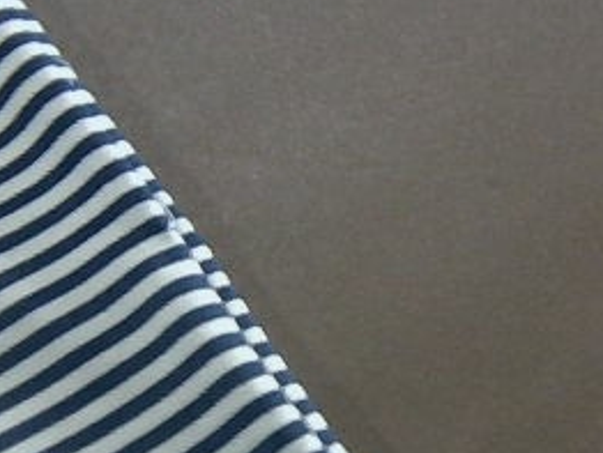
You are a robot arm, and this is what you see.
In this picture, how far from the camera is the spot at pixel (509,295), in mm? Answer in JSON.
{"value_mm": 183}
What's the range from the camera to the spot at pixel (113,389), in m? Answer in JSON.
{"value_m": 0.184}
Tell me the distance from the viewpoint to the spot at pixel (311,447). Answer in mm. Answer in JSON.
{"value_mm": 173}
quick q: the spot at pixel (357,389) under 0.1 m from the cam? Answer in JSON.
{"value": false}
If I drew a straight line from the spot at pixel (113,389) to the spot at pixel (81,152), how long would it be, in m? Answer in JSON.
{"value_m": 0.043}
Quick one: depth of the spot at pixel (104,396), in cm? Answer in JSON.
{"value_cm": 18.4}
